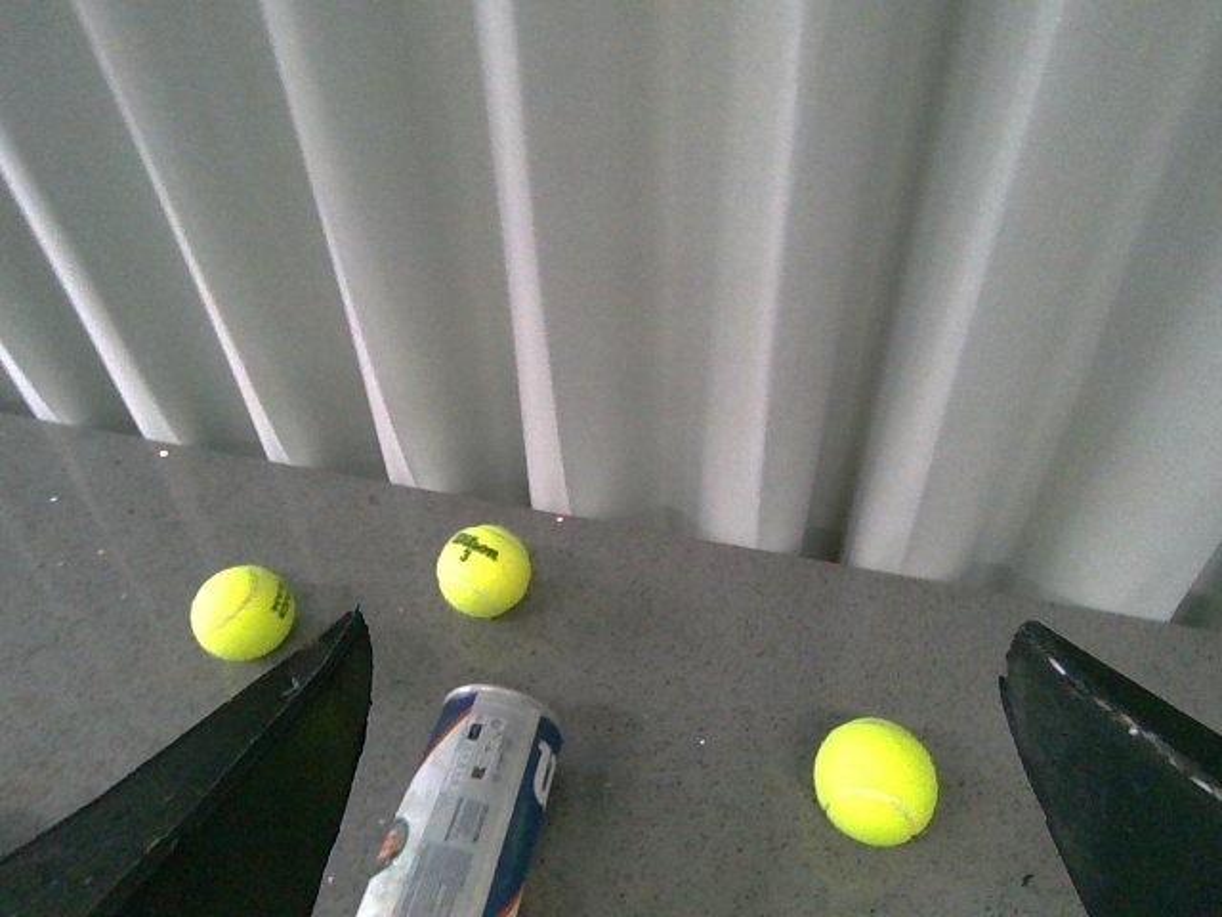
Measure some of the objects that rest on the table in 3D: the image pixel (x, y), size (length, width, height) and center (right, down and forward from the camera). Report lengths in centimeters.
1. yellow tennis ball: [873, 780]; [6.0, 5.1, 6.3]; [14.5, 18.9, 42.4] cm
2. yellow tennis ball: [484, 572]; [6.4, 4.1, 6.6]; [-9.2, 9.3, 56.0] cm

